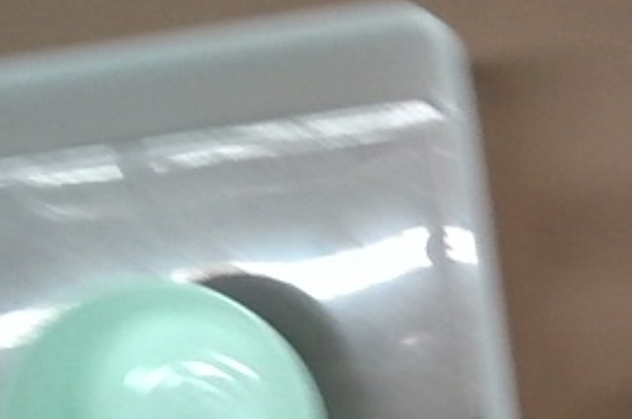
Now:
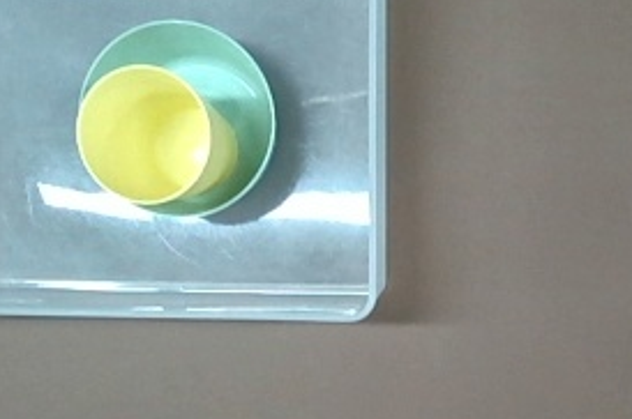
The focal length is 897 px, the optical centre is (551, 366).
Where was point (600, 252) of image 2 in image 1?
out of view
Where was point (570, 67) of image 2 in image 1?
out of view
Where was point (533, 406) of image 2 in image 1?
out of view
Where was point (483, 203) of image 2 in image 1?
out of view
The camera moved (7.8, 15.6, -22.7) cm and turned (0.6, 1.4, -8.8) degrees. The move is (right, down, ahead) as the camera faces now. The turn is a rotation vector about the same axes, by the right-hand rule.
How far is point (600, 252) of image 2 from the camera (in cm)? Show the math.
Same point in image 1: out of view, so can't triangulate
Depth by eye: about 60.5 cm
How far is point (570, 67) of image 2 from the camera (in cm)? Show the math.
Same point in image 1: out of view, so can't triangulate
Depth by eye: about 58.9 cm
